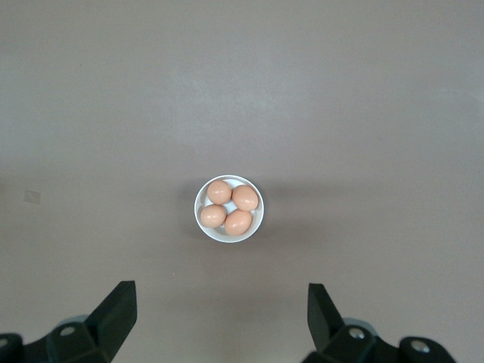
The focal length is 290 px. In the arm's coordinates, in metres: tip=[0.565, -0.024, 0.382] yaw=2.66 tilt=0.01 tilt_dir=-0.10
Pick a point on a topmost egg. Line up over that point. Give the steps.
Topmost egg: pixel (219, 192)
Where the gripper would land: (237, 193)
Offset right in the picture ≈ -0.029 m
Offset up in the picture ≈ 0.004 m
Picture right, in the arm's axes = (cos(yaw), sin(yaw)) = (cos(2.66), sin(2.66)) = (-0.886, 0.463)
Picture up, in the arm's axes = (-sin(yaw), cos(yaw)) = (-0.463, -0.886)
Move = offset right · picture right + offset up · picture up = -0.029 · (-0.886, 0.463) + 0.004 · (-0.463, -0.886) = (0.024, -0.017) m
Goal = tip + move = (0.565, -0.024) + (0.024, -0.017) = (0.589, -0.041) m
Length of the move = √(0.024² + (-0.017)²) = 0.029 m
Lined up to begin with (within 0.02 m)? 0.029 ≥ 0.02, so no
